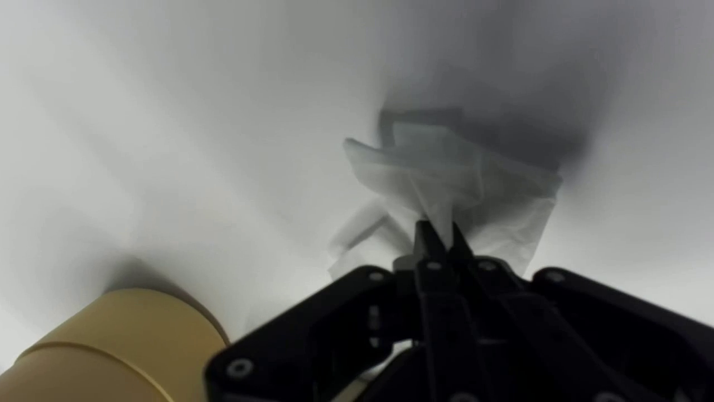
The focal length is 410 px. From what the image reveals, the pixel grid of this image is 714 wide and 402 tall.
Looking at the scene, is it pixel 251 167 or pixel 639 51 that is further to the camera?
pixel 251 167

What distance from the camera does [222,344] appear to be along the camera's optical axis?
0.23 metres

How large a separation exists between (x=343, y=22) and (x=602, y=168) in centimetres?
11.6

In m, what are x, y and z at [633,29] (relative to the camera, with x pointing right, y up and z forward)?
(0.095, 0.060, 0.142)

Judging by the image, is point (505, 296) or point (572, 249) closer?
point (505, 296)

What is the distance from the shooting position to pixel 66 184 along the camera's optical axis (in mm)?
208

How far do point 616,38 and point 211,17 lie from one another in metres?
0.15

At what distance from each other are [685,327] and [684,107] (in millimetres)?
91

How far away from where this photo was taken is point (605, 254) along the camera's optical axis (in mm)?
174

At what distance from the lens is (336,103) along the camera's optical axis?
0.555 feet

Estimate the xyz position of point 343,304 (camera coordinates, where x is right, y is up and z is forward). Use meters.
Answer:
(-0.004, -0.026, 0.106)

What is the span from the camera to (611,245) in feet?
0.57

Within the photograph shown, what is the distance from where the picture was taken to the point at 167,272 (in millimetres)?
221

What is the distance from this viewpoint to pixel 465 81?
0.517 feet

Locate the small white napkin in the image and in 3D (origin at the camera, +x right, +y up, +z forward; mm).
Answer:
(446,173), at (35, 12, 163)

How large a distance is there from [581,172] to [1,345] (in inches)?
14.04

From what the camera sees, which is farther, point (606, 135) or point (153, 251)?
point (153, 251)

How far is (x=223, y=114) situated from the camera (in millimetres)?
179
